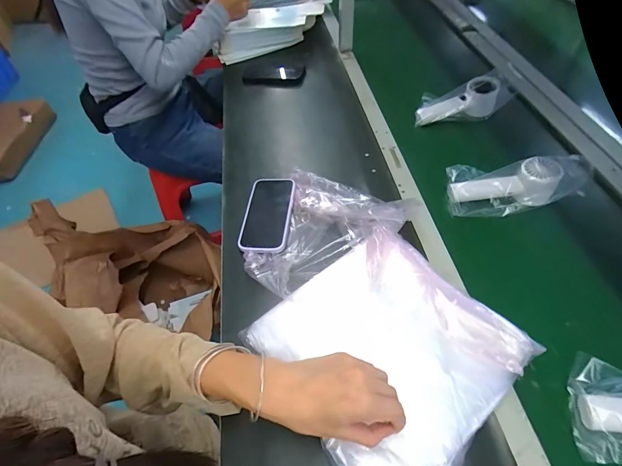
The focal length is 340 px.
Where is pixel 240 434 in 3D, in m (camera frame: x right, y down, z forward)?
(-0.079, 0.223, 0.375)

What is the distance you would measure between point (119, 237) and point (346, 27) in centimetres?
98.0

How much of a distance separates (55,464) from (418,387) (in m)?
0.313

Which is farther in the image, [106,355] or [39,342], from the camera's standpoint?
[106,355]

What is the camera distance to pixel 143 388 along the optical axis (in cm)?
34.7

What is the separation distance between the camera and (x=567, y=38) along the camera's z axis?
133.0cm

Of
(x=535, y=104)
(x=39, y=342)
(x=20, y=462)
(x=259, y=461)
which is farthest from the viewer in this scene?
(x=535, y=104)

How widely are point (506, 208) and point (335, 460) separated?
0.430 meters

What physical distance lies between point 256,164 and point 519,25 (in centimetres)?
127.9

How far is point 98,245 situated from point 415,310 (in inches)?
47.40

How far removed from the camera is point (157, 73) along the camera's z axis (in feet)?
2.558

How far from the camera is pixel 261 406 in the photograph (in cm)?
30.9

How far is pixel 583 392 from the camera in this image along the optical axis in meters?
0.370

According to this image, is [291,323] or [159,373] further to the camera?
[291,323]

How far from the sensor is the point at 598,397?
1.168 ft

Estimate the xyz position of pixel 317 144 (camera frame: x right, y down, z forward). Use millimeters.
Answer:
(15, -190, 727)

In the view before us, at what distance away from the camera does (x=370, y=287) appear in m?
0.417

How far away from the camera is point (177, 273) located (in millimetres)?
1246

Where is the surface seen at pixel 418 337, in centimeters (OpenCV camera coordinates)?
(12.3, 12.0, 38.6)

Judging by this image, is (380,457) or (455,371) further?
(455,371)

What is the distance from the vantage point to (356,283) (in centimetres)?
43.0

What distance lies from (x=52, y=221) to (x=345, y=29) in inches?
49.53

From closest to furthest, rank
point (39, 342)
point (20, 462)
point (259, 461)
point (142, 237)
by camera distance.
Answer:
point (20, 462) → point (39, 342) → point (259, 461) → point (142, 237)
